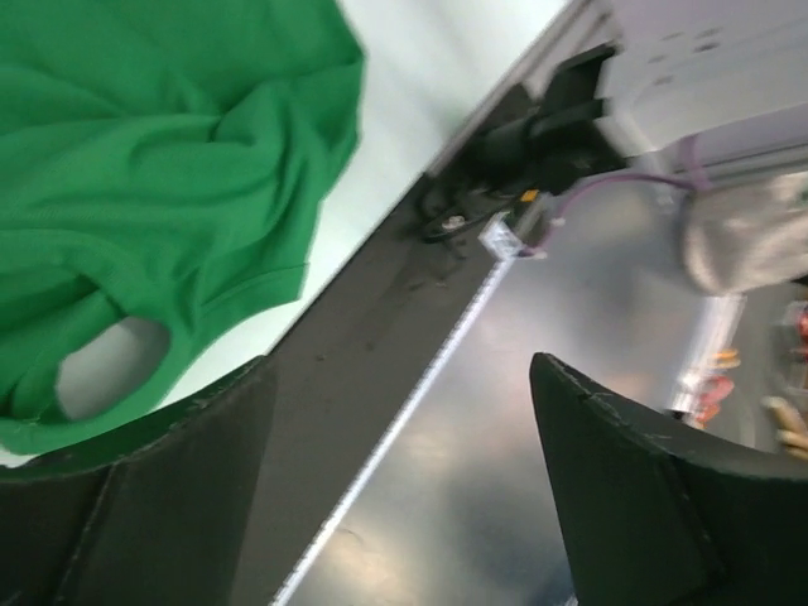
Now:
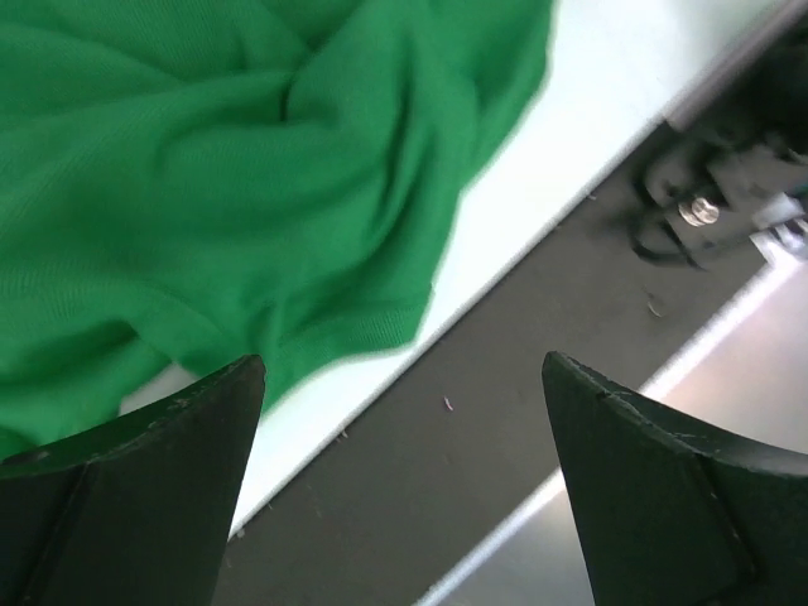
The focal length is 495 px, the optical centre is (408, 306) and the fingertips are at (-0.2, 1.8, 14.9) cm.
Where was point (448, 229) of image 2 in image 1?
[313, 225]
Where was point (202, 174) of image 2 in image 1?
[163, 167]
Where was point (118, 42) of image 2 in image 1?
[89, 85]
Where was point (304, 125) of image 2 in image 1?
[231, 143]
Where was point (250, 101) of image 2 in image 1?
[192, 129]
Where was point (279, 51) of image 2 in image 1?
[207, 106]
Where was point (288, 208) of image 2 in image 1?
[218, 194]
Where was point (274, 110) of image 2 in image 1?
[205, 137]
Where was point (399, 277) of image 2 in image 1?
[288, 249]
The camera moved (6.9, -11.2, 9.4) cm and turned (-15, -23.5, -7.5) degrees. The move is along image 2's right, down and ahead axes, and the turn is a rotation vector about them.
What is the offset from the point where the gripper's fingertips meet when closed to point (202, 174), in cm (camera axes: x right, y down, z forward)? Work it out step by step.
Same point in image 1: (163, 167)
Lens distortion: small
Without the rotation = (163, 167) rotated by (15, 23.5, 7.5) degrees = (398, 16)
Shift in x = 398 − 202 = 196 px
Pixels from centre = 398 − 408 = -10 px
Depth = (focal length × move right − pixels from centre × move ahead) ÷ shift = (495 × 6.9 − (-10) × 9.4) ÷ 196 = (3415.5 − (-94)) ÷ 196 = 3509.5 ÷ 196 = 17.9 cm
Right of the camera = (x − centre x) × depth ÷ focal length = (202 − 408) × 17.9 ÷ 495 = -7.4 cm
Down from the camera = (y − centre y) × depth ÷ focal length = (174 − 306) × 17.9 ÷ 495 = -4.8 cm
From the fingertips = (right, down, depth) − fingertips = (-7.4, -4.8, 17.9) − (-0.2, 1.8, 14.9) = (-7.2, -6.6, 3.0) cm
Would the fingertips close on that exact spot? no
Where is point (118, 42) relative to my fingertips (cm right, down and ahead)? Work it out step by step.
Same point in image 1: (89, 85)
Lens distortion: small
Without the rotation = (89, 85) rotated by (15, 23.5, 7.5) degrees = (337, -73)
Shift in x = 337 − 118 = 219 px
Pixels from centre = 337 − 408 = -71 px
Depth = (focal length × move right − pixels from centre × move ahead) ÷ shift = (495 × 6.9 − (-71) × 9.4) ÷ 219 = (3415.5 − (-667.4)) ÷ 219 = 4082.9 ÷ 219 = 18.6 cm
Right of the camera ≈ -11.0 cm
Down from the camera ≈ -10.0 cm
From the fingertips = (right, down, depth) − fingertips = (-11.0, -10.0, 18.6) − (-0.2, 1.8, 14.9) = (-10.8, -11.8, 3.7) cm
Would the fingertips close on that exact spot? no
